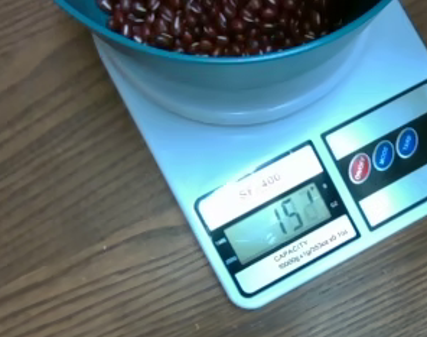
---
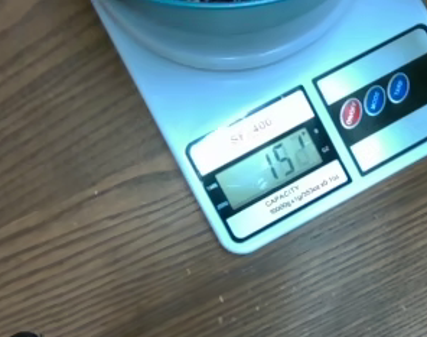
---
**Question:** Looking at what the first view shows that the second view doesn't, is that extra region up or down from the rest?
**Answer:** up

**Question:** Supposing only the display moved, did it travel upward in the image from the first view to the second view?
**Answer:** yes

